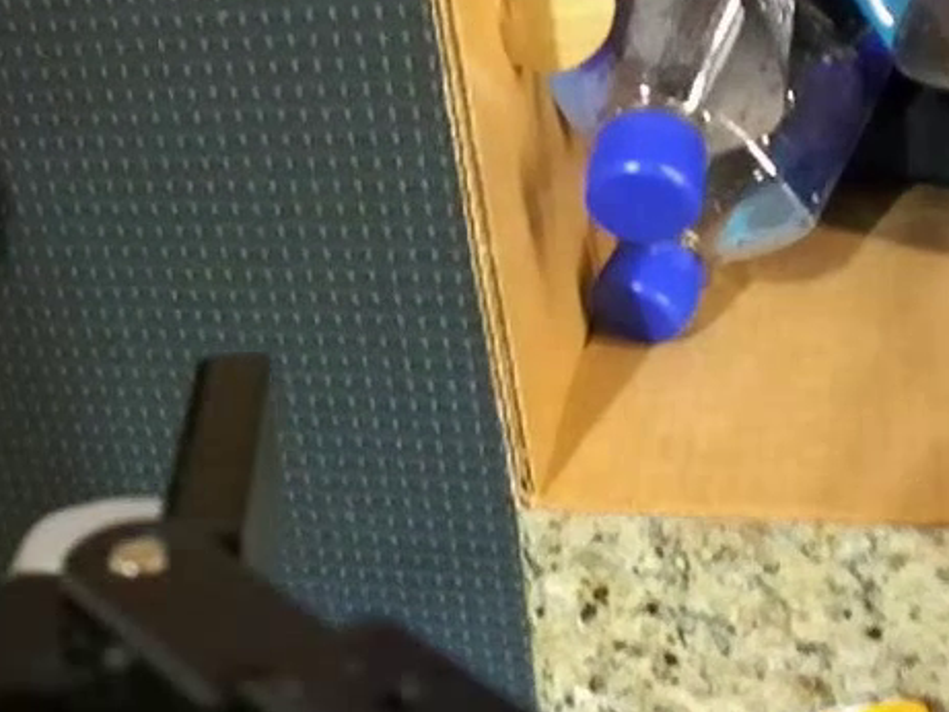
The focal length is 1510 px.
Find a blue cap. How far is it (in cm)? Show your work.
Position in the image: (643, 169)
Edges: (636, 242), (654, 110)
Apparent size = sqrt((654 - 636)^2 + (242 - 110)^2) = 133 px
Real size: about 3.4 cm
Distance = focal length * real size / apparent size = 1510 * 3.4 / 133 = 38.6 cm
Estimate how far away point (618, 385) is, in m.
0.43
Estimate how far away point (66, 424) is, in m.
1.87
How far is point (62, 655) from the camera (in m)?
0.11
